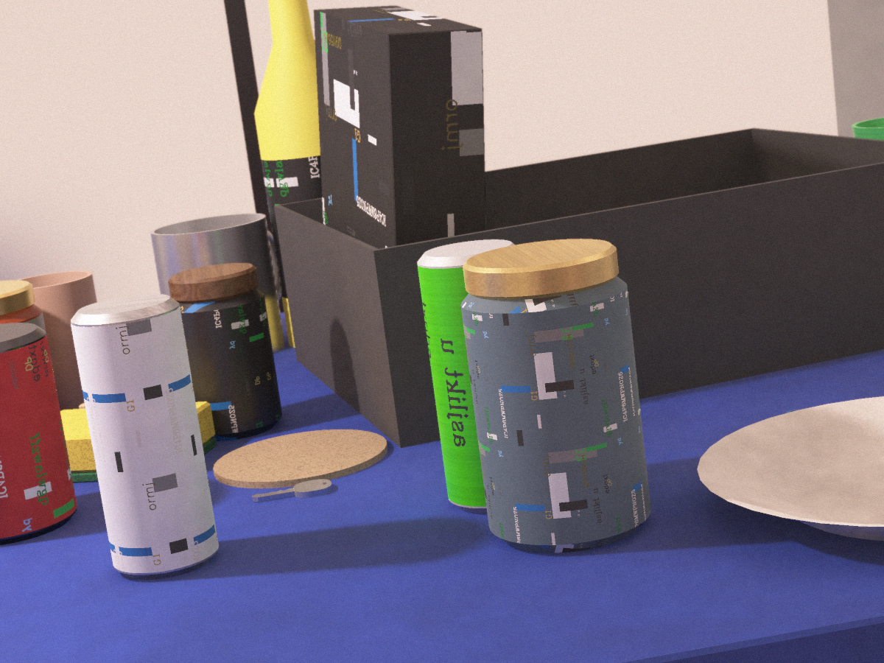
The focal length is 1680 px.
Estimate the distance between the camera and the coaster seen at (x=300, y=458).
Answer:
~39.1 inches.
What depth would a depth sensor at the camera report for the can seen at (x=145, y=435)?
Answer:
~31.7 inches.
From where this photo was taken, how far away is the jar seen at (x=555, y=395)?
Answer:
~30.1 inches.
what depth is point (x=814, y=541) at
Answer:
~29.9 inches.
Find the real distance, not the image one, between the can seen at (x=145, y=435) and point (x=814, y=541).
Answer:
~12.5 inches.
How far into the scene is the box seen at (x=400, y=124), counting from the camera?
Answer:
~40.7 inches.
